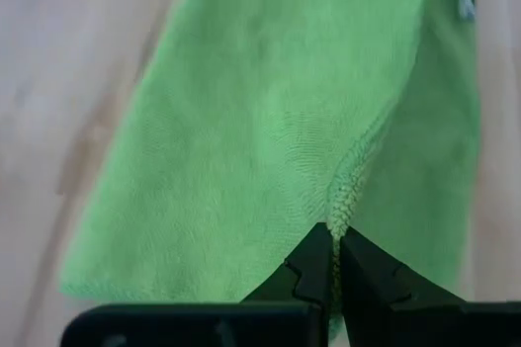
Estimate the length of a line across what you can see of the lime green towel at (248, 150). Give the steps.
Actual span ≈ 23.2 cm
Edge pixels: (111, 150), (477, 150)
Apparent span = 477 - 111 = 366 px
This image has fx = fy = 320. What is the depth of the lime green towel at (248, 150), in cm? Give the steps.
Depth = focal length · actual span / apparent span = 320 · 23.2 / 366 = 20.3 cm
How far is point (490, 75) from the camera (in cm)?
25.1
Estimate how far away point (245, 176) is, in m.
0.180
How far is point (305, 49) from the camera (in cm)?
20.9
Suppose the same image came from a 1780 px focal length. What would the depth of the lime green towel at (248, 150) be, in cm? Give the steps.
Depth = focal length · actual span / apparent span = 1780 · 23.2 / 366 = 112.8 cm
